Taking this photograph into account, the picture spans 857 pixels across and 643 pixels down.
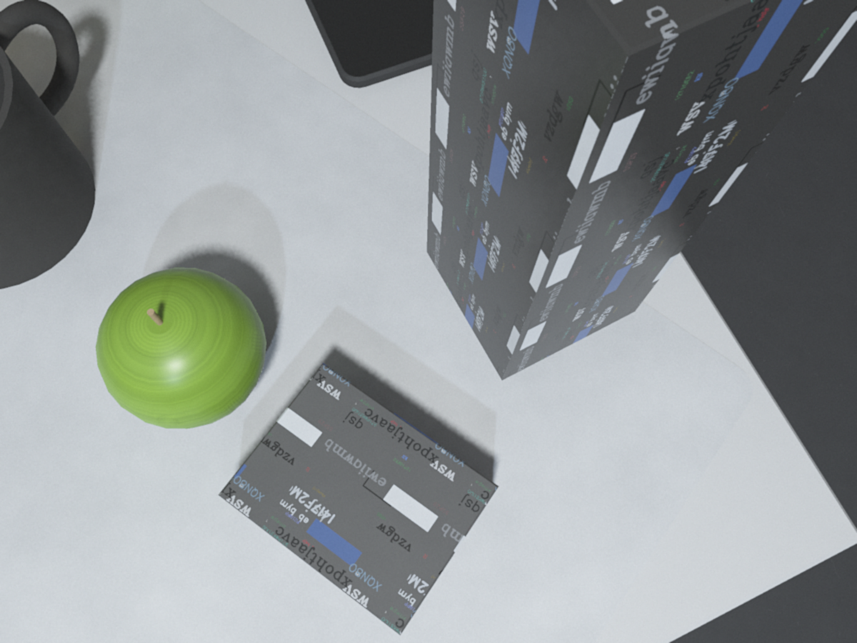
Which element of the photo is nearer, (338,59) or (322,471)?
(322,471)

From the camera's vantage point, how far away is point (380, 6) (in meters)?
0.389

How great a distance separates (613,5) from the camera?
13.4 cm

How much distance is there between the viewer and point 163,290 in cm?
27.7

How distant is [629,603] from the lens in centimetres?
29.6

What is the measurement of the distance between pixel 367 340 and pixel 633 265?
0.410 ft

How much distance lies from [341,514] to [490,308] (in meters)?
0.097

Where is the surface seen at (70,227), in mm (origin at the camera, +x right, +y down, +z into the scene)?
(-163, -43, 338)

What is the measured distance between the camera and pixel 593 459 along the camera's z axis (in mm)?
315

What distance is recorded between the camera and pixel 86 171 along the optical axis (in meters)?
0.350

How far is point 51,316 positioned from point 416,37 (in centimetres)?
22.3

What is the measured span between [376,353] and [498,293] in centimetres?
8.0

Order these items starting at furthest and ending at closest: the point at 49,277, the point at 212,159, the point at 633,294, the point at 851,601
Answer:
the point at 851,601, the point at 212,159, the point at 49,277, the point at 633,294

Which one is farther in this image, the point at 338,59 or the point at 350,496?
the point at 338,59

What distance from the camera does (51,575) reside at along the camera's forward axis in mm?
296

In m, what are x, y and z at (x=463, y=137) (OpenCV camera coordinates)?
(0.011, -0.057, 0.229)

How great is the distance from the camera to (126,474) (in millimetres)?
310
